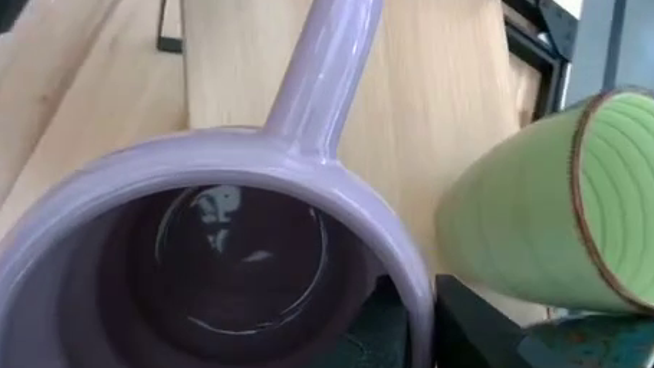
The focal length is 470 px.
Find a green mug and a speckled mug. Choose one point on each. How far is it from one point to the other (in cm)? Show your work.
Green mug: pixel (578, 219), depth ≈ 15.4 cm
Speckled mug: pixel (607, 352), depth ≈ 15.7 cm
Gap in the image plane ≈ 4.7 cm
Depth gap = 15.7 - 15.4 = 0.3 cm
Straight-line distance = sqrt(gap in the image plane^2 + depth gap^2) = sqrt(4.7^2 + 0.3^2) = 4.7 cm
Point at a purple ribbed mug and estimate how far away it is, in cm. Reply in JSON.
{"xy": [183, 272], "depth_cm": 13.4}
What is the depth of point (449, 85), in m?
0.274
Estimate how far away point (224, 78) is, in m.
0.214
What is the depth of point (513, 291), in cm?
21.4
